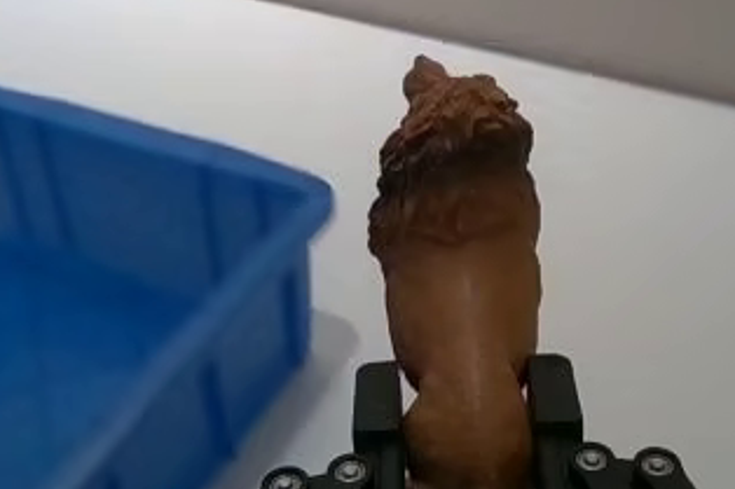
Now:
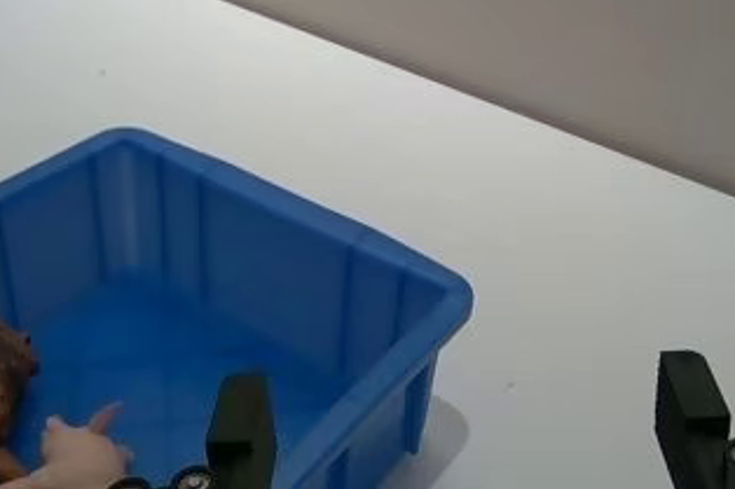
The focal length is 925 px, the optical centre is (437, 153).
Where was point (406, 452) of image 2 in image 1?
[293, 366]
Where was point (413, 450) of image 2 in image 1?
[301, 362]
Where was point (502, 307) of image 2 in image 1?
hidden
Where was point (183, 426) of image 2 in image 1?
[58, 380]
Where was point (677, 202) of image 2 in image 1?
[555, 91]
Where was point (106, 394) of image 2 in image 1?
out of view
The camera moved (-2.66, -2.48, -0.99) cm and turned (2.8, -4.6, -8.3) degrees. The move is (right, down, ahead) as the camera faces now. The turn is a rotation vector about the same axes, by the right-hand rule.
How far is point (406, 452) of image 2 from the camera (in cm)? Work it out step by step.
In image 1: (293, 366)
Lens distortion: small
Corrected for the turn = (293, 366) rotated by (-2.8, 4.6, 8.3) degrees = (334, 394)
Parallax in x = 334 - 406 = -72 px
Pixels from centre = 334 - 437 = -103 px
Depth = (focal length * move right - pixels from centre * move ahead) / parallax = (925 * (-2.66) - (-103) * (-0.99)) / (-72) = (-2460.5 - 101.97) / (-72) = -2562.47 / (-72) = 35.6 cm
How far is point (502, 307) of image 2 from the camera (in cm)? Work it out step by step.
In image 1: hidden, so can't triangulate
Depth by eye: about 43.7 cm
